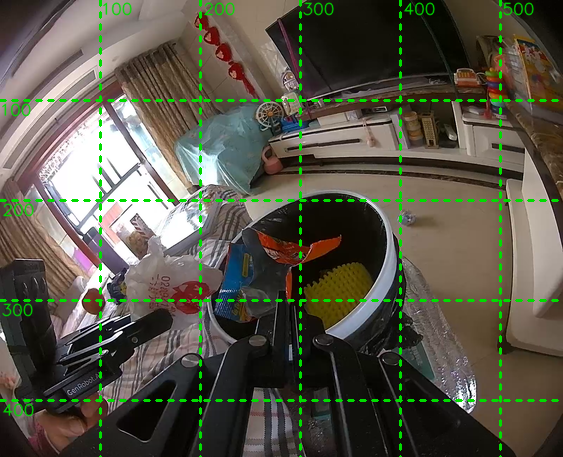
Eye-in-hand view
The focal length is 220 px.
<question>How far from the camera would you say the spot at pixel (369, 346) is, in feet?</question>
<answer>0.4 feet</answer>
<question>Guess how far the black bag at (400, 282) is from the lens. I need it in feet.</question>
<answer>0.5 feet</answer>
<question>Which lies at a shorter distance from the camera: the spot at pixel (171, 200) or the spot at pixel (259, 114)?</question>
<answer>the spot at pixel (259, 114)</answer>
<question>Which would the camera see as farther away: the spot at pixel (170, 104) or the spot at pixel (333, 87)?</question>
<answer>the spot at pixel (170, 104)</answer>
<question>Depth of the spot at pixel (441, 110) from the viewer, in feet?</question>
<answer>2.7 feet</answer>
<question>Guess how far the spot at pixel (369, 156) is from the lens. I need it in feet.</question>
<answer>4.1 feet</answer>
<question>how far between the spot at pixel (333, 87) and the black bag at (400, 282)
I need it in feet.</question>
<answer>4.9 feet</answer>
